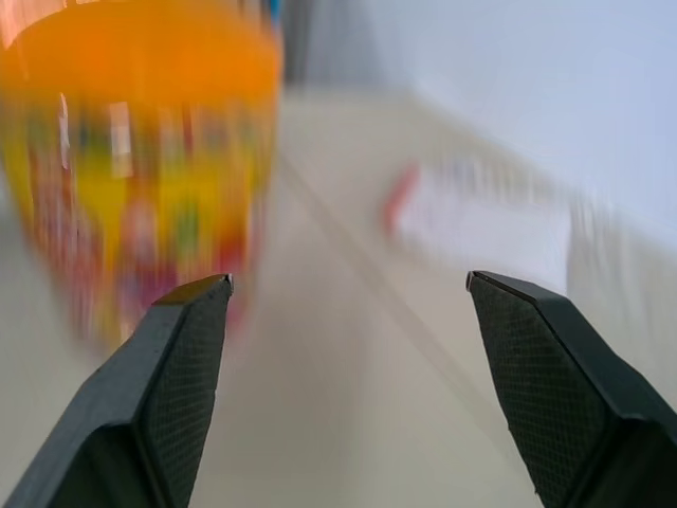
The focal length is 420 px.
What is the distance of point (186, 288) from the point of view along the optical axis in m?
0.090

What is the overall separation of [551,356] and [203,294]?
6.4 centimetres

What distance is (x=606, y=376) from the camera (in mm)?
60

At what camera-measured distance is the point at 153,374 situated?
61 millimetres

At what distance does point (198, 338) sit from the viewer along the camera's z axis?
7.7cm

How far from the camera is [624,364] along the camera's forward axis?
63mm

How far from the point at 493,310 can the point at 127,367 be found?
7.2 centimetres

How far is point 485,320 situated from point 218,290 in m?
0.061

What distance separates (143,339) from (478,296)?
0.073 metres

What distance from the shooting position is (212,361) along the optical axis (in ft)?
0.285

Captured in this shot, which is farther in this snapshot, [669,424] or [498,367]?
[498,367]

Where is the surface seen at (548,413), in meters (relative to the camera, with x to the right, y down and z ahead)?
(0.036, 0.026, 0.068)

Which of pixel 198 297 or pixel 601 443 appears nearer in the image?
pixel 601 443

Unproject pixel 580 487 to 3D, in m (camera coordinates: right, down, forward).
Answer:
(0.037, 0.035, 0.061)

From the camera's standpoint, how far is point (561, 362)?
6.5 centimetres

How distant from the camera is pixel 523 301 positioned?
7.7 centimetres

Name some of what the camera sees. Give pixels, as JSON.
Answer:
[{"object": "jar", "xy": [139, 159]}]
